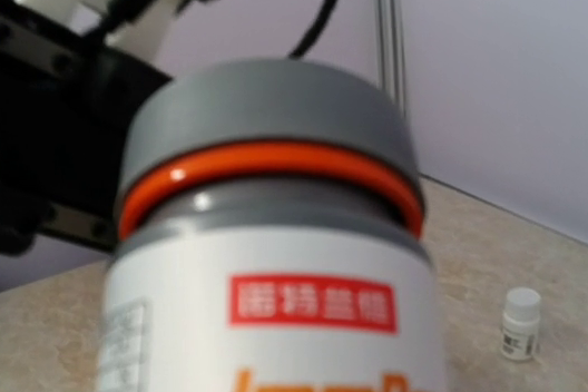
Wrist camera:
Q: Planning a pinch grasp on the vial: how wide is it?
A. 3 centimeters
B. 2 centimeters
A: A. 3 centimeters
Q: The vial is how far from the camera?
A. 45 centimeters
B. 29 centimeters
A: A. 45 centimeters
